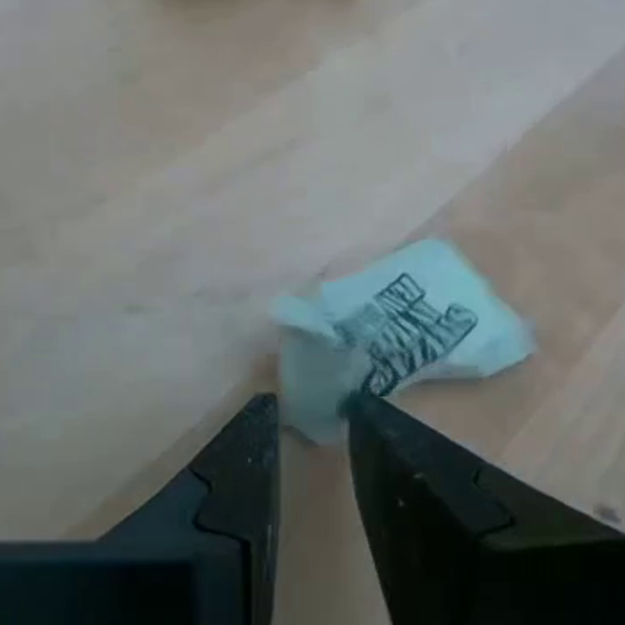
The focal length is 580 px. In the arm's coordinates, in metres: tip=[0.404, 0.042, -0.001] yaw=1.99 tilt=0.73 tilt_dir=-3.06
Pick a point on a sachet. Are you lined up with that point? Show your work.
Sachet: pixel (404, 336)
Going straight down, the gripper lands at: (307, 410)
Gap right in the picture ≈ 0.020 m
Gap up in the picture ≈ 0.015 m
Picture right, in the arm's axes = (cos(yaw), sin(yaw)) = (cos(1.99), sin(1.99)) = (-0.407, 0.913)
Picture up, in the arm's axes = (-sin(yaw), cos(yaw)) = (-0.913, -0.407)
Move = gap right × picture right + gap up × picture up = 0.020 × (-0.407, 0.913) + 0.015 × (-0.913, -0.407) = (-0.022, 0.012) m
Target = tip + move = (0.404, 0.042) + (-0.022, 0.012) = (0.382, 0.054) m
Distance to move = √((-0.022)² + 0.012²) = 0.025 m
Lined up (within 0.02 m)? 0.025 ≥ 0.02, so no
